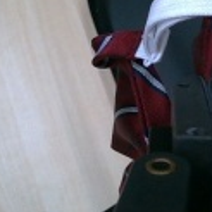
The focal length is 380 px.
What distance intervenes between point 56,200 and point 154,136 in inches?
9.58

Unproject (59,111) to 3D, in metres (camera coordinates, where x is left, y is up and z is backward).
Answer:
(0.038, -0.004, -0.332)

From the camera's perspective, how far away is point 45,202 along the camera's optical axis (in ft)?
1.042

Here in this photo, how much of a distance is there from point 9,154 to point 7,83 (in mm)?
62

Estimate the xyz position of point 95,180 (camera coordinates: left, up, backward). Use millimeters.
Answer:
(7, -59, -314)

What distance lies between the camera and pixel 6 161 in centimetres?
33.1

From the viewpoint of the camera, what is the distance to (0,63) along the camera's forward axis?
0.352 metres

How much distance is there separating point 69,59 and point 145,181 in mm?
281

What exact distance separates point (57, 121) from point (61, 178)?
4.7 centimetres

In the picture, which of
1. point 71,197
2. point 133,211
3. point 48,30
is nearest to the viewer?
point 133,211

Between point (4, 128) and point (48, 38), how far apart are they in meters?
0.087

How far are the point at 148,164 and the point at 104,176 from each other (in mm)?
245

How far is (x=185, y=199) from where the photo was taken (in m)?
0.062

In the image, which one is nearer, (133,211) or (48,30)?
(133,211)

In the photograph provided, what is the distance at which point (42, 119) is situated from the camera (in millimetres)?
333

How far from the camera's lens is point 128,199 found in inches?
2.48

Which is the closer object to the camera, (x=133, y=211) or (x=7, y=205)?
(x=133, y=211)

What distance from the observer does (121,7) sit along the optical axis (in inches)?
13.36

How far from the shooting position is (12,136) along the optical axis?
335 millimetres

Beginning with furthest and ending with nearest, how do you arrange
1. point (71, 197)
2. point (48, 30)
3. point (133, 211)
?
point (48, 30) > point (71, 197) > point (133, 211)

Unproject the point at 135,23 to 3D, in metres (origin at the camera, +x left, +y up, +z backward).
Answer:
(-0.027, 0.075, -0.334)

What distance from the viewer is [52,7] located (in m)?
0.355

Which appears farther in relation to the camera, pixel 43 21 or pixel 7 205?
pixel 43 21
